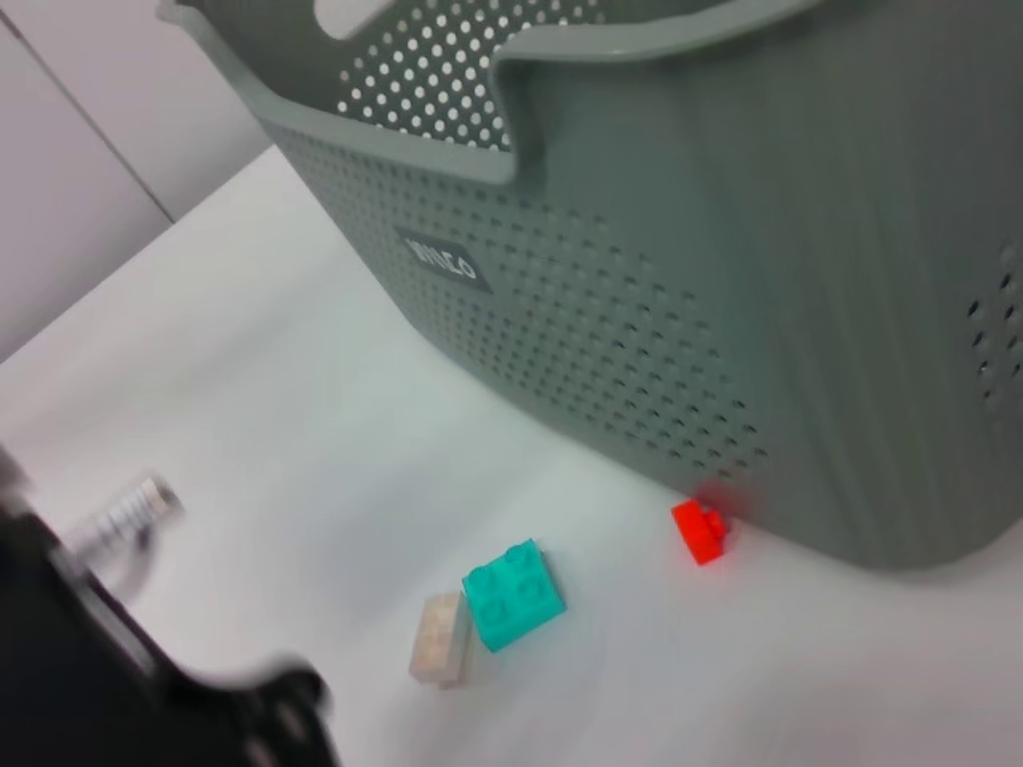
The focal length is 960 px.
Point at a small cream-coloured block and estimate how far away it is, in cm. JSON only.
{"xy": [437, 641], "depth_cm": 35.5}
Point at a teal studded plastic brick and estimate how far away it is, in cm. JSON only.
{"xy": [515, 593], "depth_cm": 34.9}
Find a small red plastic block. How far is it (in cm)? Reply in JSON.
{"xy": [699, 529], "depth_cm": 32.8}
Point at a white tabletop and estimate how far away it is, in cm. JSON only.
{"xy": [290, 432], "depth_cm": 50.6}
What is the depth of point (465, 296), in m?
0.352
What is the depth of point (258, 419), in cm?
52.9
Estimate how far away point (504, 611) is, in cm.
34.7
